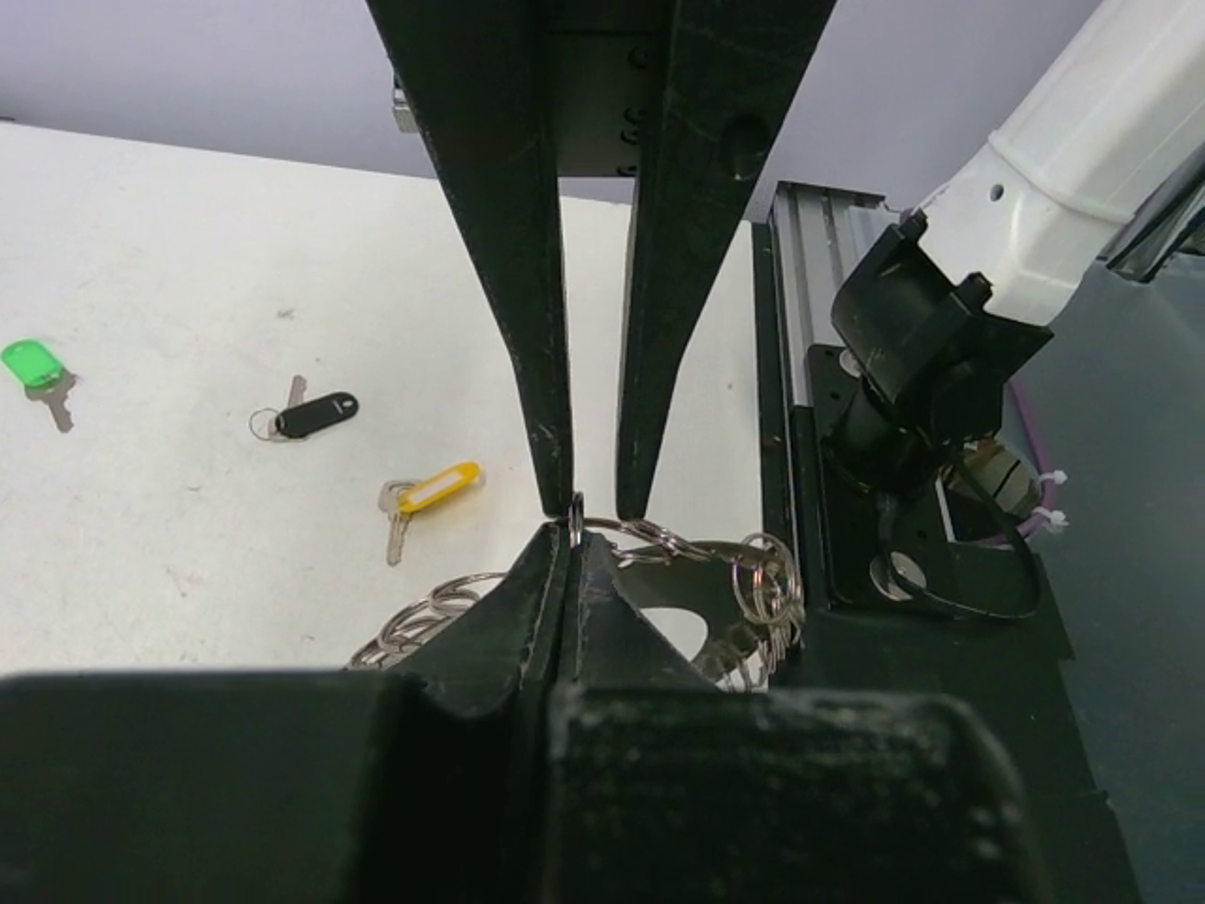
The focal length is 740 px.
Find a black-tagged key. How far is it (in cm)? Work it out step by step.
Pixel: (332, 409)
Edges: (276, 431), (357, 400)
Size in pixels = √((357 - 276)² + (431 - 400)²) = 87 px
Actual size ≈ 4.9 cm
Distance from the camera = focal length · actual size / size in pixels = 740 · 4.9 / 87 = 41.7 cm
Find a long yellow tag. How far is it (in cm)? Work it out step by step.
Pixel: (449, 481)
Edges: (400, 508), (478, 466)
Size in pixels = √((478 - 400)² + (508 - 466)²) = 89 px
Actual size ≈ 4.7 cm
Distance from the camera = focal length · actual size / size in pixels = 740 · 4.7 / 89 = 39.1 cm
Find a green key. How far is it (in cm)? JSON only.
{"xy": [31, 362], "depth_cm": 44.0}
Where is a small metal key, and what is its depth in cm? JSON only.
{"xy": [51, 394], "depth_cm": 43.1}
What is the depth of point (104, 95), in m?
0.634
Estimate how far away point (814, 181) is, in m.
0.632
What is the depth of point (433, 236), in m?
0.556
